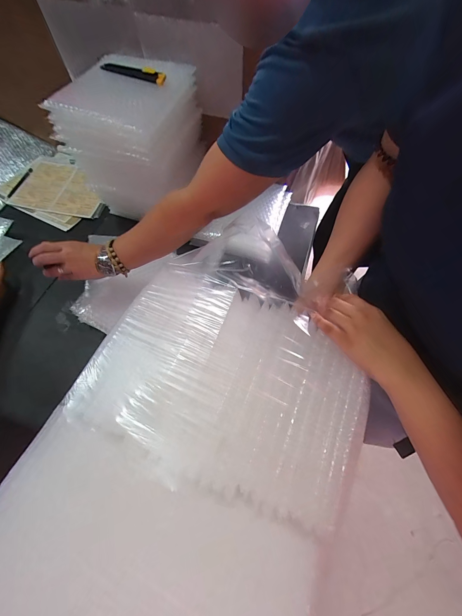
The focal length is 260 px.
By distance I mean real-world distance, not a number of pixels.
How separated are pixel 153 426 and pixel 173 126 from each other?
2.024ft

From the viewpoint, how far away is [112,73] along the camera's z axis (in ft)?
1.880

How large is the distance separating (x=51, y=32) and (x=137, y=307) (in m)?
0.650

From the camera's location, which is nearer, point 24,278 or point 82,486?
point 82,486

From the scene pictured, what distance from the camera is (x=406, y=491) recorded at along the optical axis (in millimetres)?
1041

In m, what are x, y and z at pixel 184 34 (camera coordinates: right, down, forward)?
(-0.091, -0.533, 0.515)

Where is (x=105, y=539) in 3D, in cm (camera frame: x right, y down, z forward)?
(-13.1, 24.2, 27.6)

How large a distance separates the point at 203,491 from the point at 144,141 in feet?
1.972

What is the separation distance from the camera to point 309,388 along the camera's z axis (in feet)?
1.060

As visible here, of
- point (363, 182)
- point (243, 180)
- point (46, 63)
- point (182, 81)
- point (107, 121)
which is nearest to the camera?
point (363, 182)

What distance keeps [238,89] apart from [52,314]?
83.9cm

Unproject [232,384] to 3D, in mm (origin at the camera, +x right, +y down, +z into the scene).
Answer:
(1, 92, 317)

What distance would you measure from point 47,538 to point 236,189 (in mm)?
499

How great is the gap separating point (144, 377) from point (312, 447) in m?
0.212

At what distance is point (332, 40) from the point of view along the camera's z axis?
0.283 meters

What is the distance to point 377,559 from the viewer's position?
36.08 inches

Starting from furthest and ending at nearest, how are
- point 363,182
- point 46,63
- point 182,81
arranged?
point 46,63 → point 182,81 → point 363,182

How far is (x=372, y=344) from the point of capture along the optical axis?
30.3 cm

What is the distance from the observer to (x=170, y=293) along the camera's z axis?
1.262ft

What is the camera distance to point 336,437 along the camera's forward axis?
0.974 feet

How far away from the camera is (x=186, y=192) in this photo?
0.415 metres

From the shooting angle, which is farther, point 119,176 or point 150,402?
point 119,176

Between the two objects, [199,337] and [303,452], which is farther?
[199,337]
